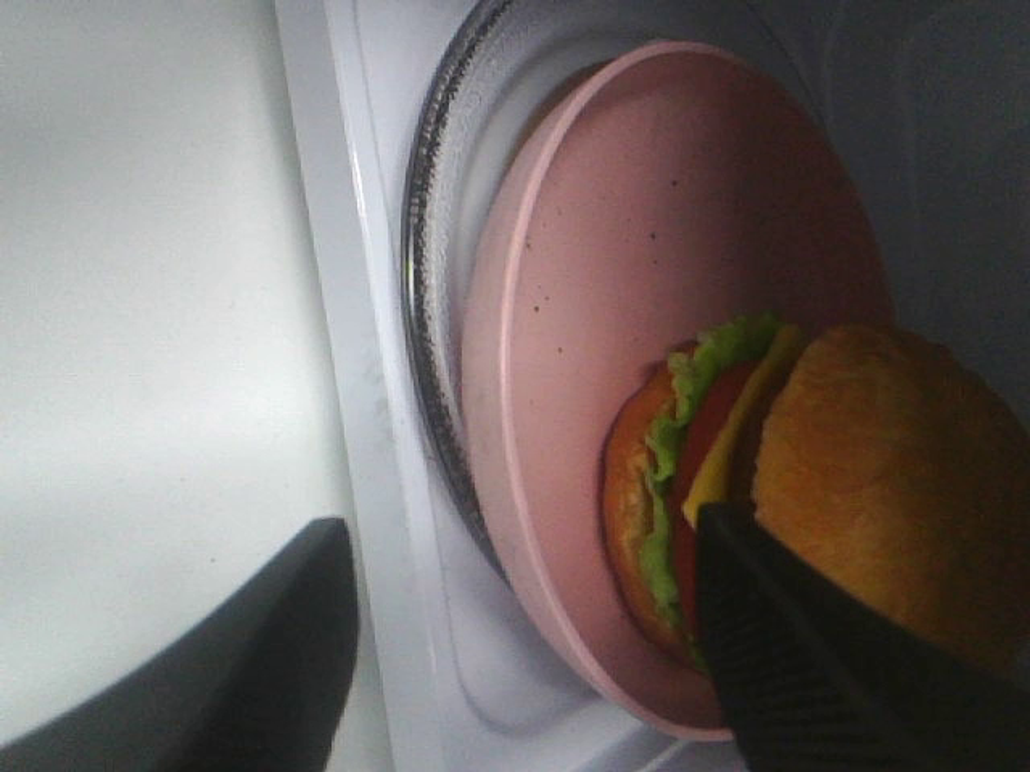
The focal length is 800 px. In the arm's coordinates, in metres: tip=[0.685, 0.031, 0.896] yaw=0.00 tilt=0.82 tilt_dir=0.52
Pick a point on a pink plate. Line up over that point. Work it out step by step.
Pink plate: pixel (644, 290)
Where the gripper would land: (183, 509)
Gap right in the image ≈ 0.137 m
Gap up in the image ≈ 0.064 m
Image right, in the arm's axes = (cos(yaw), sin(yaw)) = (cos(0.00), sin(0.00)) = (1.000, 0.000)
Image up, in the arm's axes = (-sin(yaw), cos(yaw)) = (0.000, 1.000)
Move = gap right × image right + gap up × image up = 0.137 × (1.000, 0.000) + 0.064 × (0.000, 1.000) = (0.137, 0.064) m
Goal = tip + move = (0.685, 0.031) + (0.137, 0.064) = (0.822, 0.095) m
Distance to move = √(0.137² + 0.064²) = 0.151 m
Already lined up (within 0.02 m)? 0.151 ≥ 0.02, so no
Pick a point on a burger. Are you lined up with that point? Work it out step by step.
Burger: pixel (805, 500)
Where the gripper would land: (183, 509)
Gap right in the image ≈ 0.107 m
Gap up in the image ≈ 0.005 m
Image right, in the arm's axes = (cos(yaw), sin(yaw)) = (cos(0.00), sin(0.00)) = (1.000, 0.000)
Image up, in the arm's axes = (-sin(yaw), cos(yaw)) = (0.000, 1.000)
Move = gap right × image right + gap up × image up = 0.107 × (1.000, 0.000) + 0.005 × (0.000, 1.000) = (0.107, 0.005) m
Goal = tip + move = (0.685, 0.031) + (0.107, 0.005) = (0.792, 0.036) m
Distance to move = √(0.107² + 0.005²) = 0.107 m
Lined up (within 0.02 m)? 0.107 ≥ 0.02, so no
